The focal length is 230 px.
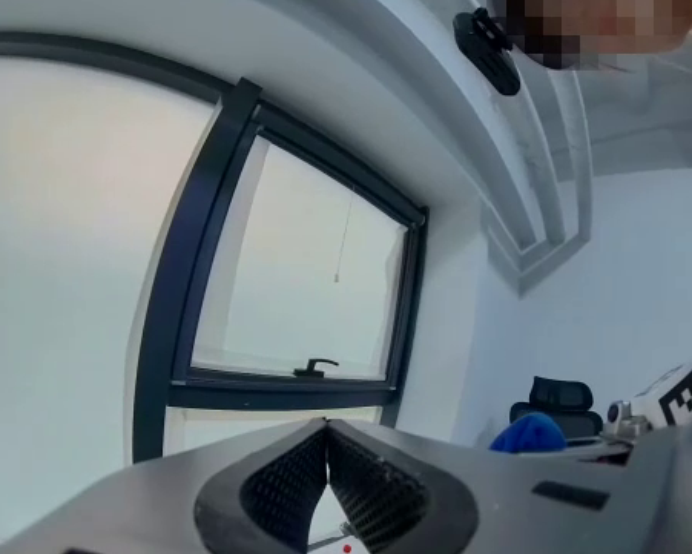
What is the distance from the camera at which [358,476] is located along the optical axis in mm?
71

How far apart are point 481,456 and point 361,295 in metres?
0.87

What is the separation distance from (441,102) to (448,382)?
3.318ft

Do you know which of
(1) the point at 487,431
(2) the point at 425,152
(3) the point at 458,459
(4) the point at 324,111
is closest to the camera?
(3) the point at 458,459

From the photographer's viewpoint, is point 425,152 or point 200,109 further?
point 425,152

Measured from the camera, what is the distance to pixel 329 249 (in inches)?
33.16

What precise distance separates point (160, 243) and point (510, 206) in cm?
156.9

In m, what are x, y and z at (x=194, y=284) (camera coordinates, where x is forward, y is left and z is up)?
(0.479, 0.356, -0.012)

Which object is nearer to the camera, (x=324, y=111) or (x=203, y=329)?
(x=203, y=329)

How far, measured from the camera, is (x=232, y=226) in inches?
24.60

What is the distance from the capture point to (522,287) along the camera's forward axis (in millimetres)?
1442

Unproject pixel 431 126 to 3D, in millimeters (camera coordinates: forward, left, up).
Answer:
(698, -290, 503)

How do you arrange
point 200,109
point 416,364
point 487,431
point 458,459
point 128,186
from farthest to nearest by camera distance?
point 487,431 > point 416,364 > point 200,109 > point 128,186 > point 458,459

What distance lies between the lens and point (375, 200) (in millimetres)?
912

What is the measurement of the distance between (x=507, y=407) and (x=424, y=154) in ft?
5.13

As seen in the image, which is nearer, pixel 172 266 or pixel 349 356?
pixel 172 266

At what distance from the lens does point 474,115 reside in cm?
72.4

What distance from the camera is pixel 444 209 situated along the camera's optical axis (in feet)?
3.45

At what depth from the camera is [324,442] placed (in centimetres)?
8.8

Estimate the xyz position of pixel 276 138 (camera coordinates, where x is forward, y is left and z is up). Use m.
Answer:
(0.653, 0.205, 0.434)

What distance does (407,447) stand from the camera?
0.231ft

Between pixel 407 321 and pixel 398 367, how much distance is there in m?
0.20

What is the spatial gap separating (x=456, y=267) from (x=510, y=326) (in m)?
0.80
